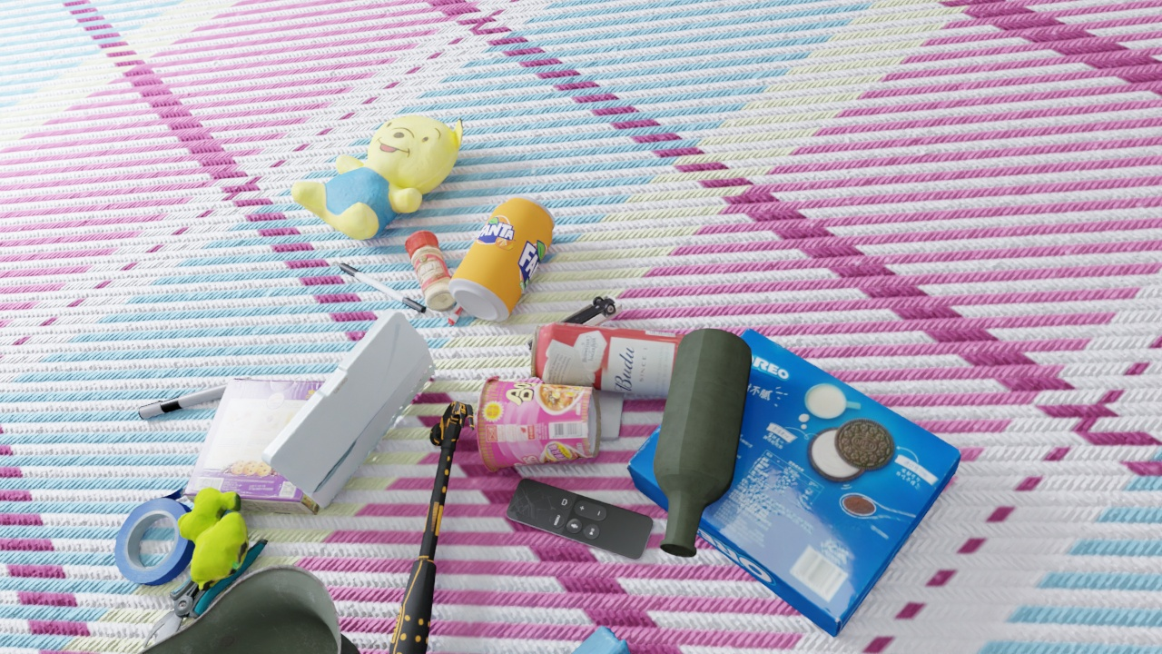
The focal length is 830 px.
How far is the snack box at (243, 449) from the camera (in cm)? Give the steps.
Opposite edges: (186, 495), (308, 495)
Actual span ≈ 13.6 cm
Span in the image = 308 − 186 = 122 px
Depth = focal length × actual span ÷ span in the image = 830 × 13.6 ÷ 122 = 92.5 cm
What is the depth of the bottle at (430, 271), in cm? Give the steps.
Opposite edges: (417, 231), (445, 311)
Actual span ≈ 10.4 cm
Span in the image = √((445 − 417)² + (311 − 231)²) = 85 px
Depth = focal length × actual span ÷ span in the image = 830 × 10.4 ÷ 85 = 101.6 cm
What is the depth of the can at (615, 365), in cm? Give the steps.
Opposite edges: (530, 349), (672, 368)
Actual span ≈ 14.9 cm
Span in the image = √((672 − 530)² + (368 − 349)²) = 143 px
Depth = focal length × actual span ÷ span in the image = 830 × 14.9 ÷ 143 = 86.5 cm
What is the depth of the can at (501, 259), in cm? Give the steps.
Opposite edges: (539, 203), (469, 315)
Actual span ≈ 15.5 cm
Span in the image = √((539 − 469)² + (315 − 203)²) = 132 px
Depth = focal length × actual span ÷ span in the image = 830 × 15.5 ÷ 132 = 97.5 cm
